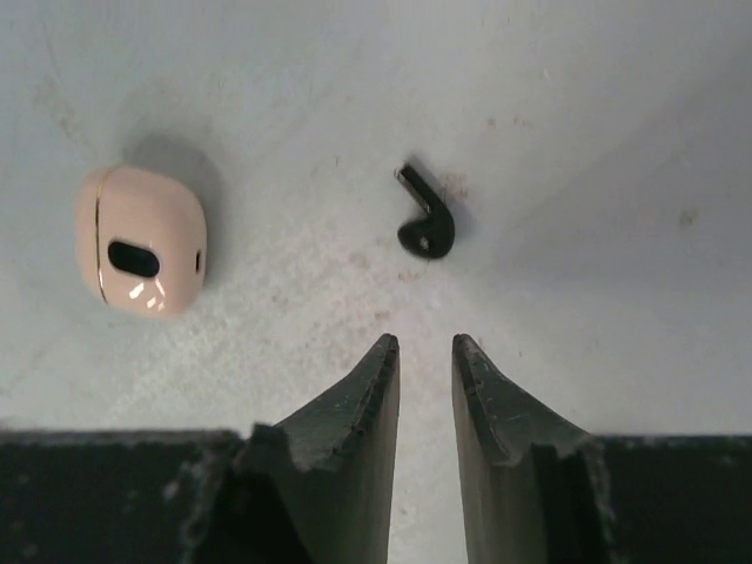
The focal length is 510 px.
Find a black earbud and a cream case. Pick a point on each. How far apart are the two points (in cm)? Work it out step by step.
Black earbud: at (427, 235), depth ~ 15.9 cm
Cream case: at (140, 212), depth ~ 16.2 cm
Offset across the image ~ 9.3 cm
Depth offset = 16.2 - 15.9 = 0.3 cm
Straight-line distance = sqrt(offset across the image**2 + depth offset**2) = sqrt(9.3**2 + 0.3**2) = 9.3 cm
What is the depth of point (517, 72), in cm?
14.3
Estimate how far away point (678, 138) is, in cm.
14.1
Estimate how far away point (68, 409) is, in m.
0.241
